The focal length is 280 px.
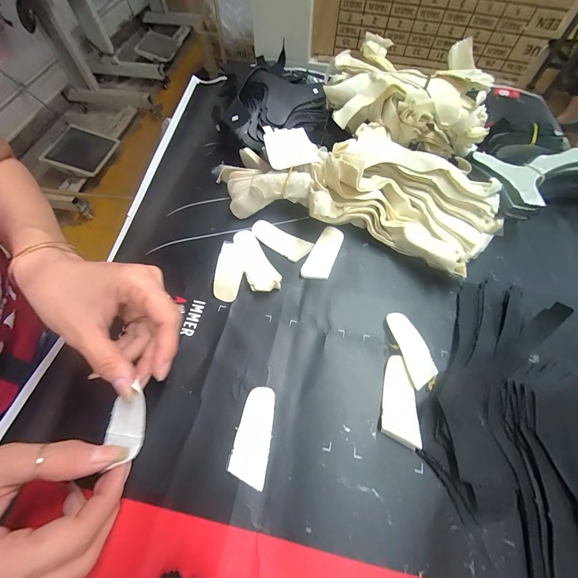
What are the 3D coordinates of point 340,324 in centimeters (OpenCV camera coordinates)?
(5.0, 3.4, 27.2)

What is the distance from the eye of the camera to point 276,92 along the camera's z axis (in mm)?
370

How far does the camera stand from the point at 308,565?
19.1 cm

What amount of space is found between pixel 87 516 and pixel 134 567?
2.57 inches

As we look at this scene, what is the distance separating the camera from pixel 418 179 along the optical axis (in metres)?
0.30

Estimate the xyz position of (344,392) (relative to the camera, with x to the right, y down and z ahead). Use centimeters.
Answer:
(4.8, 8.9, 24.3)

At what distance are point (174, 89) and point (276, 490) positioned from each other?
2.21m

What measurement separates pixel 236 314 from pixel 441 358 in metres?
0.20

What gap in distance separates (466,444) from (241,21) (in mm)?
1460

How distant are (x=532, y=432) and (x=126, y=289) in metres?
0.32

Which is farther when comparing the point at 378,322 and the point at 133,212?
the point at 133,212

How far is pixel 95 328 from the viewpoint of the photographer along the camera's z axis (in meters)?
0.20

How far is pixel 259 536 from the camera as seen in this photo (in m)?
0.20

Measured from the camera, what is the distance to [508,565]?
19.2 cm

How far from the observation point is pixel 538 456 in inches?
8.36

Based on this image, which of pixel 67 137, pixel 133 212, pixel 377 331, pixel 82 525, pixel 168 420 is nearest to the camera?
pixel 82 525

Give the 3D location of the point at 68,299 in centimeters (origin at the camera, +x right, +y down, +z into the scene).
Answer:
(-15.1, 0.7, 19.5)

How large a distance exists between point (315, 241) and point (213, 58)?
4.451 ft

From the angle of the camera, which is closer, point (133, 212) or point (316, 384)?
point (316, 384)

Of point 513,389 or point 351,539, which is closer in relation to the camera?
point 351,539

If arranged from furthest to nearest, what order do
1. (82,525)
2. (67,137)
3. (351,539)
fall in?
1. (67,137)
2. (351,539)
3. (82,525)

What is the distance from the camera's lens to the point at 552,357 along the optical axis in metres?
0.25

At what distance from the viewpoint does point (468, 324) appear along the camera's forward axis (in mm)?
264
